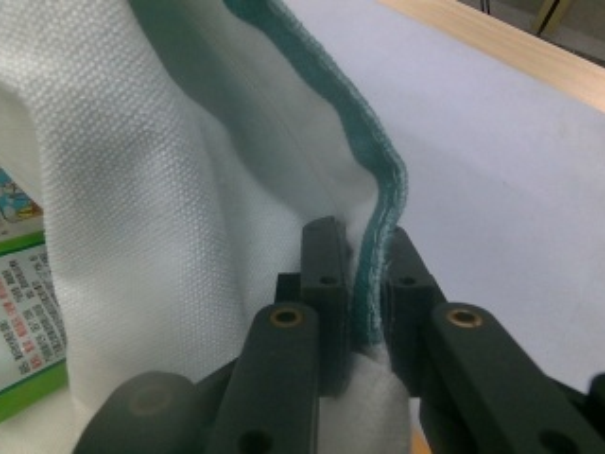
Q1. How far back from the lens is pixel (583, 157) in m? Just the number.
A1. 0.212

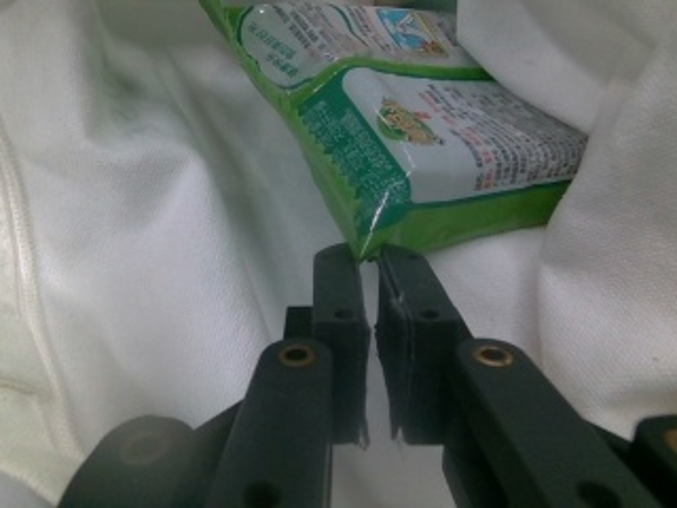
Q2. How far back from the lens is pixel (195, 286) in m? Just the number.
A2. 0.119

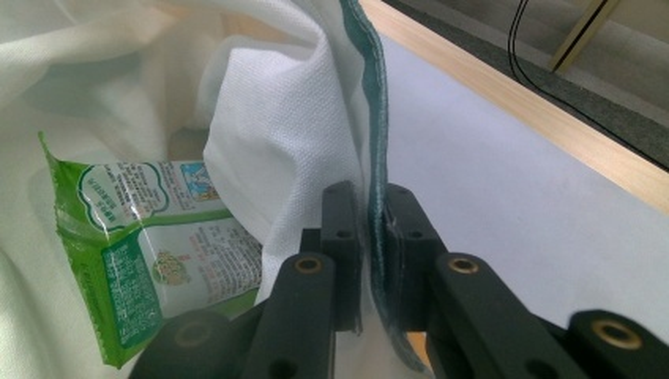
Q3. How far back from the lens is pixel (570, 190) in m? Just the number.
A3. 0.263

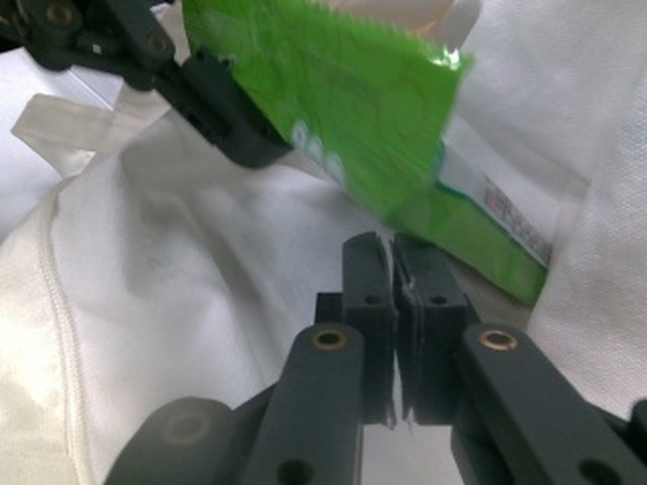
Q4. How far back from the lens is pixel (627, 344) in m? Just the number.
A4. 0.113

